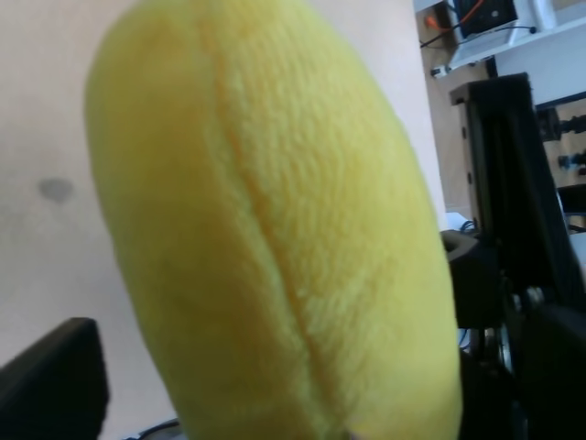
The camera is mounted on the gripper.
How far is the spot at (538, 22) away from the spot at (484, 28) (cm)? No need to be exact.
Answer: 26 centimetres
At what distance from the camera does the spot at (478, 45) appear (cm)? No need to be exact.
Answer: 294 centimetres
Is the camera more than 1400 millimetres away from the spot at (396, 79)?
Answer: no
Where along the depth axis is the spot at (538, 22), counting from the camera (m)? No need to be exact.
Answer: 2.77 metres
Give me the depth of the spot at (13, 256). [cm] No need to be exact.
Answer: 37 centimetres
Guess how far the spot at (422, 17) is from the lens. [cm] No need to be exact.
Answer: 286 centimetres
